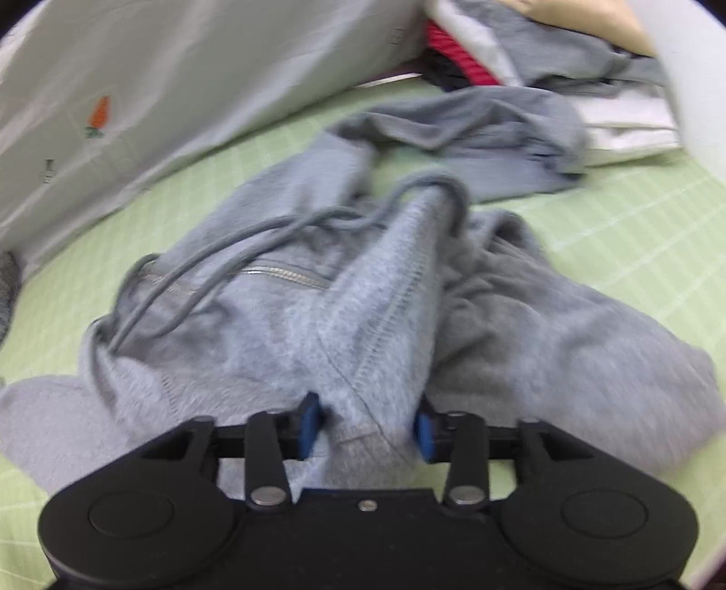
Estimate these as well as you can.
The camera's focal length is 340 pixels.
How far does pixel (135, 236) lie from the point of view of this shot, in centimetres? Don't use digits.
thirty-five centimetres

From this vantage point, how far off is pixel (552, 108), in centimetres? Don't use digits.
twenty-five centimetres

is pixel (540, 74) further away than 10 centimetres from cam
yes

